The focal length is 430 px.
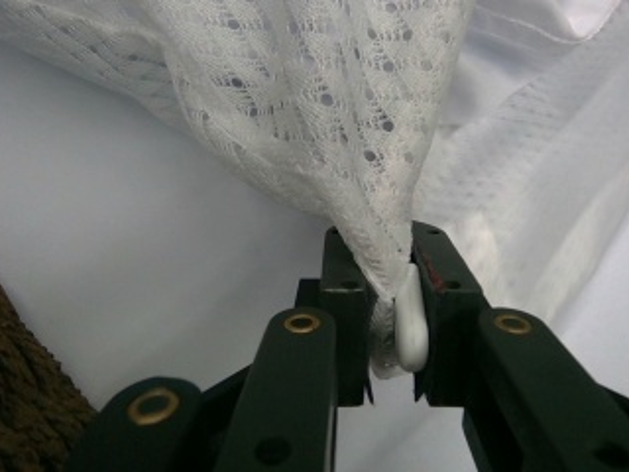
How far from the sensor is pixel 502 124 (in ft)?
0.545

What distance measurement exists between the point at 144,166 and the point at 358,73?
0.333 feet

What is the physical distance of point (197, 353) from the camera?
0.136 m

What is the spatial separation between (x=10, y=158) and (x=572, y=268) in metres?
0.205

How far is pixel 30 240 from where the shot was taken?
0.144 m

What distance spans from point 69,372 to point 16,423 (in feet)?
0.128

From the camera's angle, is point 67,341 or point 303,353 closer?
point 303,353

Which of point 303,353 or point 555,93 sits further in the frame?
point 555,93

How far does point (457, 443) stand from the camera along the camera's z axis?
0.431 feet

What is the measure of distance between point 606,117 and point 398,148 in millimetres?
147

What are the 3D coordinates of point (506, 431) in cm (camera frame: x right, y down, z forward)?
(2.9, 3.0, 6.3)

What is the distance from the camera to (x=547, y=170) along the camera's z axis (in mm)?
163

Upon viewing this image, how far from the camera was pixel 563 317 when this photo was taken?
0.481 feet

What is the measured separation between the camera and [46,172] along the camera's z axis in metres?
0.152

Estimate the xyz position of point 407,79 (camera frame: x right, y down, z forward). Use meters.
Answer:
(0.019, -0.031, 0.084)

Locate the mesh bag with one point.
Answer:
(317, 101)

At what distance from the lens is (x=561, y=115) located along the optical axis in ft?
0.561
